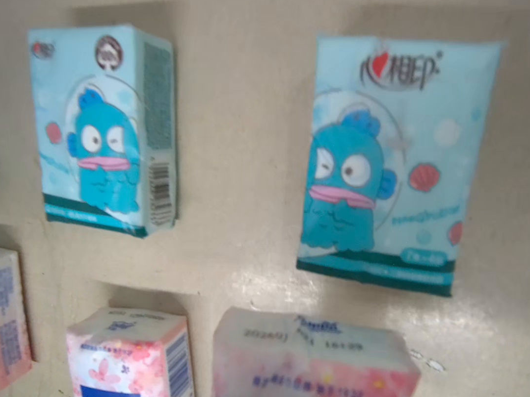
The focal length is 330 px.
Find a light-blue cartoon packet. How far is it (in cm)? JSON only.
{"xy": [401, 94], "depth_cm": 9.7}
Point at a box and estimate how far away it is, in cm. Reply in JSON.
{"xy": [103, 71], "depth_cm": 12.2}
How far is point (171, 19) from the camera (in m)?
0.14
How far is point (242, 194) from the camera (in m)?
0.15
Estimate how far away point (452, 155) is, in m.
0.10
